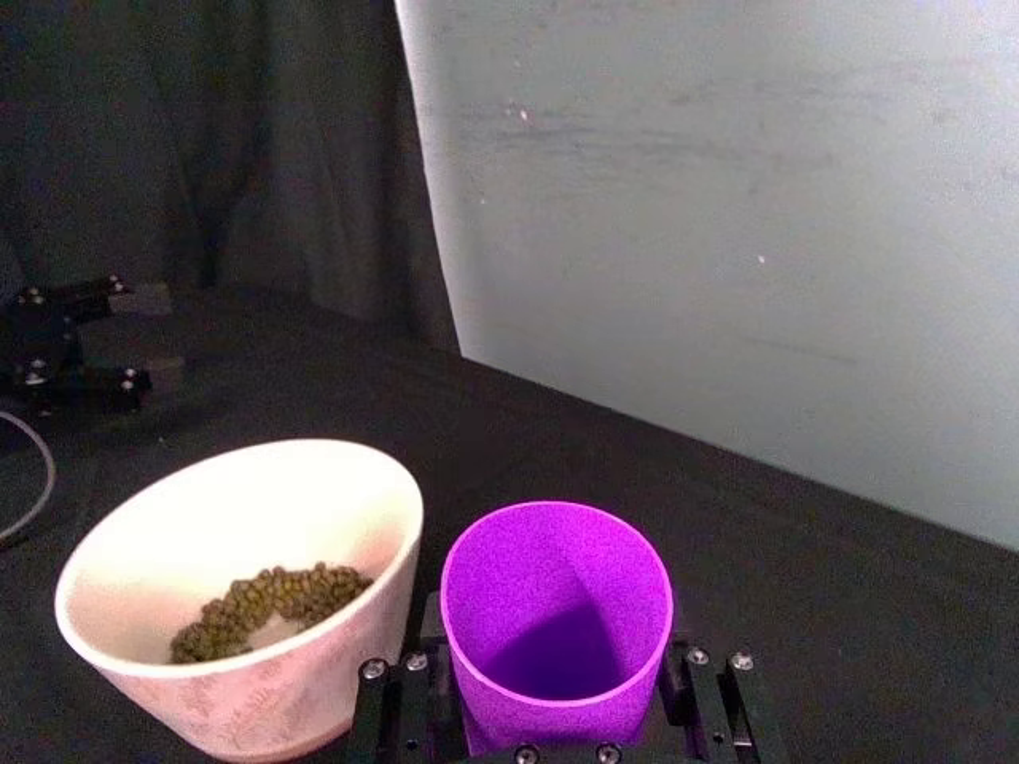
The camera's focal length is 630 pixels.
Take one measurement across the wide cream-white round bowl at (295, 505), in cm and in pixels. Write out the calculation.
True size ≈ 12.8 cm
Edges: (155, 715), (355, 445)
Size in the image = √((355 - 155)² + (715 - 445)²) = 336 px
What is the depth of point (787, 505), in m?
0.354
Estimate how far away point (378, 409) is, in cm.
49.7
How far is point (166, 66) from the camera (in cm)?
75.4
